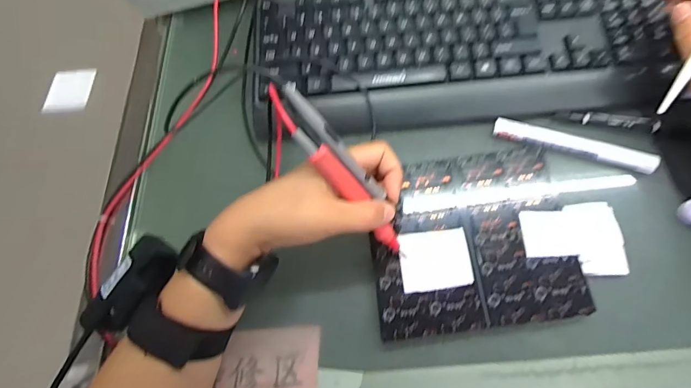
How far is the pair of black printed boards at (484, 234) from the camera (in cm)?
32.1
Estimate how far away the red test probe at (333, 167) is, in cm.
27.3
